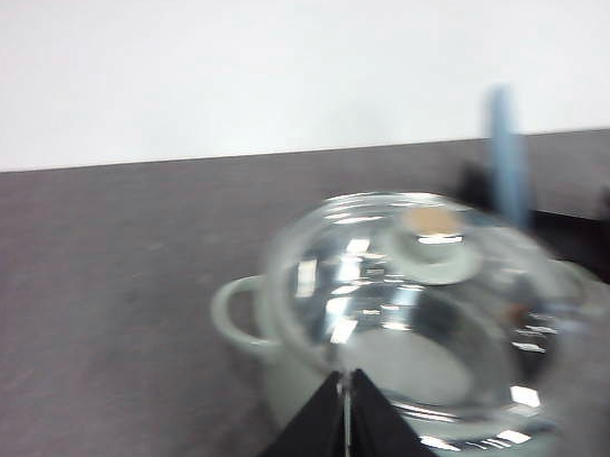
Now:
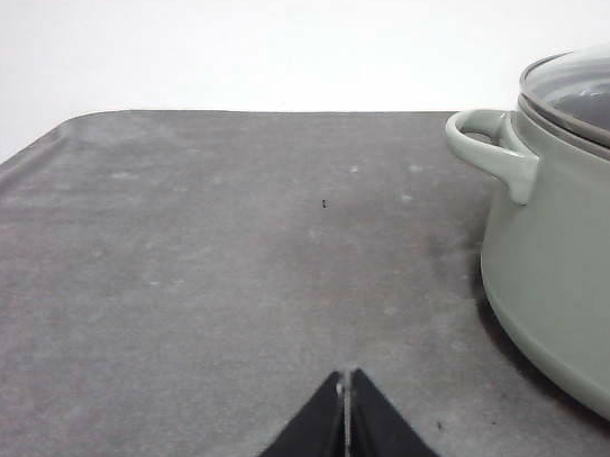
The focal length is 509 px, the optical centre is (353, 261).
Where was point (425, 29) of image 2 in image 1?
[206, 89]
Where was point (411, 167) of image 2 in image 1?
[208, 238]
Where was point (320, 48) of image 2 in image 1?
[103, 109]
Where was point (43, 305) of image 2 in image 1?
out of view
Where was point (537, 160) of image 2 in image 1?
[279, 344]
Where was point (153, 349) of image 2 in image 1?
out of view
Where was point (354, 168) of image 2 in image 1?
[155, 246]
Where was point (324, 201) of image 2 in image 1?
[131, 293]
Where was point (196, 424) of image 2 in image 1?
out of view
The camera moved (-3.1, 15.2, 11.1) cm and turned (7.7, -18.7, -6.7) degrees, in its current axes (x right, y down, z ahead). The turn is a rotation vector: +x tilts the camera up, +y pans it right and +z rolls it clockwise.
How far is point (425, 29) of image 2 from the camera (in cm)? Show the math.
In image 1: (206, 89)
Lens distortion: small
With the camera's turn undone = (206, 89) rotated by (-7.7, 18.7, 6.7) degrees = (394, 162)
Parallax in y = 162 − 29 = 133 px
Pixels from centre = 162 − 261 = -99 px
Depth = (focal length × move down − pixels from centre × move ahead) ÷ parallax = (509 × 15.2 − (-99) × 11.1) ÷ 133 = (7736.8 − (-1098.9)) ÷ 133 = 8835.7 ÷ 133 = 66.4 cm
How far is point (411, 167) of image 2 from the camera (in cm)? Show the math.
In image 1: (208, 238)
Lens distortion: small
With the camera's turn undone = (208, 238) rotated by (-7.7, 18.7, 6.7) degrees = (377, 300)
Parallax in y = 300 − 167 = 133 px
Pixels from centre = 300 − 261 = 39 px
Depth = (focal length × move down − pixels from centre × move ahead) ÷ parallax = (509 × 15.2 − 39 × 11.1) ÷ 133 = (7736.8 − 432.9) ÷ 133 = 7303.9 ÷ 133 = 54.9 cm
